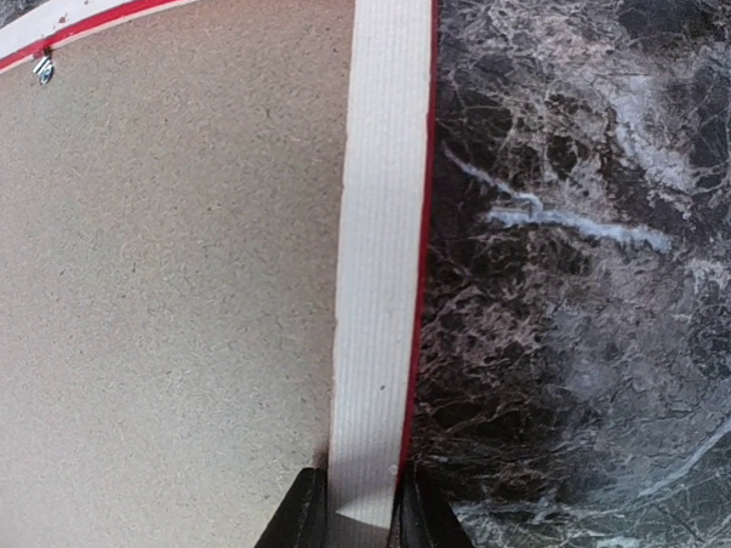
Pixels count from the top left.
The spot at pixel (217, 119) and the spot at pixel (61, 441): which of them is farther from the lens?
Answer:
the spot at pixel (61, 441)
Say whether the spot at pixel (22, 274) sits closer to the lens than the spot at pixel (637, 92) does. Write 1 for yes and 0 for no.
Answer:
0
Let me know the depth of the spot at pixel (478, 4).
Answer:
3 inches
